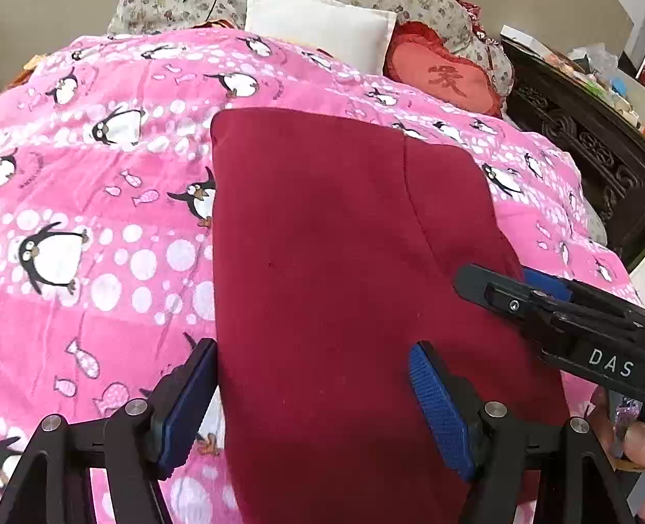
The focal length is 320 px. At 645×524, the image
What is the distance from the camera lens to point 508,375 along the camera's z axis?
0.12 m

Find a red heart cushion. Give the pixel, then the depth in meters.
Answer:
[442,75], 0.746 meters

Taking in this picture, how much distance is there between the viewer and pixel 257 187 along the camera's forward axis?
14.1 cm

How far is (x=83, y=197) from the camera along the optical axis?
17.2 centimetres

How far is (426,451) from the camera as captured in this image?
0.314 feet

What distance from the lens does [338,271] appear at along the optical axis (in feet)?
0.41

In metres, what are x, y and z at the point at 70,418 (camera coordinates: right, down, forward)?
(-0.119, 0.074, 0.101)

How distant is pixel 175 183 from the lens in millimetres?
210

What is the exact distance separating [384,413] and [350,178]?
0.378 ft

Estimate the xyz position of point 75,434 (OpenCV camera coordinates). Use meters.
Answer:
(-0.066, 0.046, 0.056)

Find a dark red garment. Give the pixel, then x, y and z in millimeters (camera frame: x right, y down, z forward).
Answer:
(344, 266), at (9, 2, 129)

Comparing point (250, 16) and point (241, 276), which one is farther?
point (250, 16)

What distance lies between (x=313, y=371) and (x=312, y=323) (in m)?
0.02

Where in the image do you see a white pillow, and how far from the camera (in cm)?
(318, 23), 62.9 cm

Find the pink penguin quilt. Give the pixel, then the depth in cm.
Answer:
(60, 219), 15.5 cm

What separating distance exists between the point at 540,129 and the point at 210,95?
1.27 metres

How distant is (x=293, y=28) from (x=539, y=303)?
79.2 centimetres

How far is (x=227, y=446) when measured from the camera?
9.2 centimetres

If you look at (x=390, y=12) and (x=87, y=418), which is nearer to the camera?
(x=87, y=418)

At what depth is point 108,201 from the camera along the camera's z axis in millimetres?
179

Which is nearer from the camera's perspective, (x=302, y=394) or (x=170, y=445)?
(x=170, y=445)
